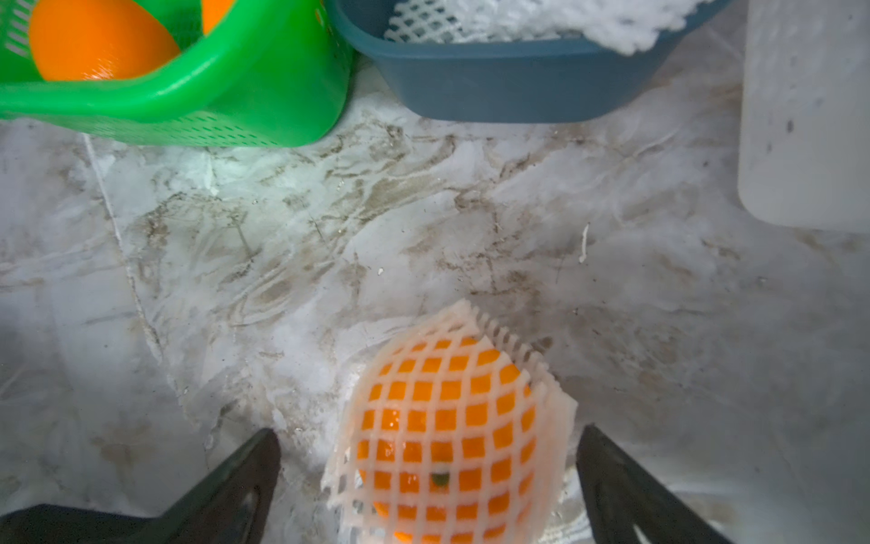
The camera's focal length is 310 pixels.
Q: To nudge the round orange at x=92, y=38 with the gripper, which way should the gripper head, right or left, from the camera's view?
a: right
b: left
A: b
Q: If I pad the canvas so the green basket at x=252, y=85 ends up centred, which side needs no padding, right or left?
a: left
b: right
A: b
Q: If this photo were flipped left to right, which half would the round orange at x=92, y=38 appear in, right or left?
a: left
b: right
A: b
